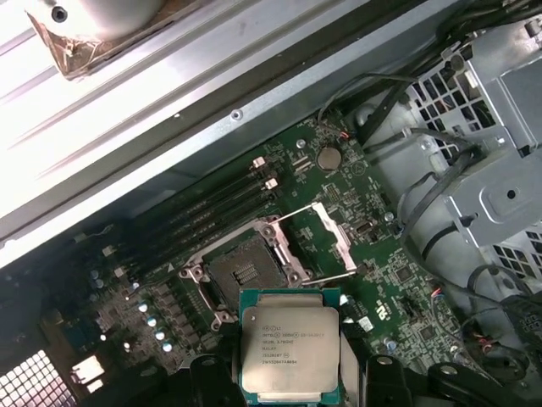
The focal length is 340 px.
Q: Say the depth of the spot at pixel (167, 77).
A: about 315 mm
Q: Please estimate how far the spot at pixel (48, 190) lies from the spot at pixel (269, 309).
A: about 110 mm
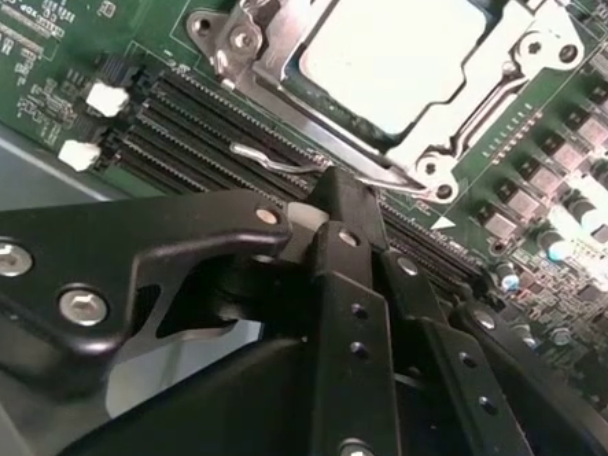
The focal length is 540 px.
Q: Say the depth of the spot at pixel (133, 26).
A: about 163 mm
Q: Please estimate how far the spot at pixel (317, 50) lies from the spot at pixel (133, 26).
A: about 56 mm
